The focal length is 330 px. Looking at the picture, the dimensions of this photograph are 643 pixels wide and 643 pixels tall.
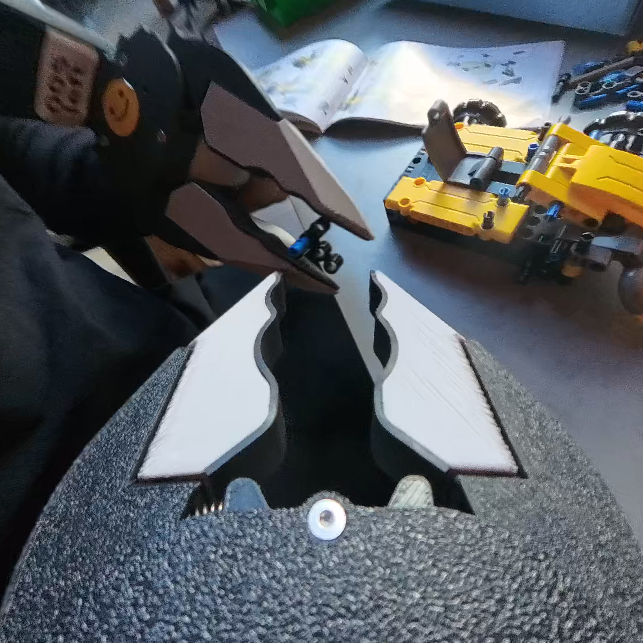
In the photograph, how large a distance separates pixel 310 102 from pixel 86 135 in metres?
0.208

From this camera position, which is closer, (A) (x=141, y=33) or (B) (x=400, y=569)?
(B) (x=400, y=569)

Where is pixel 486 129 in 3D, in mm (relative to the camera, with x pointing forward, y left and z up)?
(189, -99, 116)

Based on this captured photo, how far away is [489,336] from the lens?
167 mm

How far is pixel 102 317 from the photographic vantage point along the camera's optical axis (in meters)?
0.240

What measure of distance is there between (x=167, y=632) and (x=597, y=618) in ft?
0.178

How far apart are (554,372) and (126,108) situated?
0.248 m

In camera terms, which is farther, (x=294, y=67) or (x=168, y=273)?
(x=168, y=273)

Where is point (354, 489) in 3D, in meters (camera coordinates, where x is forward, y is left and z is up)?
(0.159, -0.016, -0.079)

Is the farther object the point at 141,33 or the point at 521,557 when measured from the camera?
the point at 141,33

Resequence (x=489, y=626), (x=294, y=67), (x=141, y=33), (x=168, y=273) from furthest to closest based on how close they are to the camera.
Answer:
1. (x=168, y=273)
2. (x=294, y=67)
3. (x=141, y=33)
4. (x=489, y=626)

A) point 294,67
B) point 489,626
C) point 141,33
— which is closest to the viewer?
point 489,626

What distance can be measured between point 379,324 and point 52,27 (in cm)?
18.5

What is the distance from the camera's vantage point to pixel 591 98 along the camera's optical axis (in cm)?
22.0

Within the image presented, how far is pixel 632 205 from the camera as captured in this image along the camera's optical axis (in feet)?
0.431

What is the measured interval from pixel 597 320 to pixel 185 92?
8.90 inches

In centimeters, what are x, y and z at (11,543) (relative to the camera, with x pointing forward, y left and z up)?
(16.8, 14.9, -10.6)

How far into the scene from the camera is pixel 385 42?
0.362 metres

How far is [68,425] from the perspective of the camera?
195mm

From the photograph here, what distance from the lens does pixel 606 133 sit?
6.60 inches

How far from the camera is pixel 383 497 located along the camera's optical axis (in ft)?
0.515

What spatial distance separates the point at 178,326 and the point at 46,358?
0.109 meters

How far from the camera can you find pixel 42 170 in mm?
292
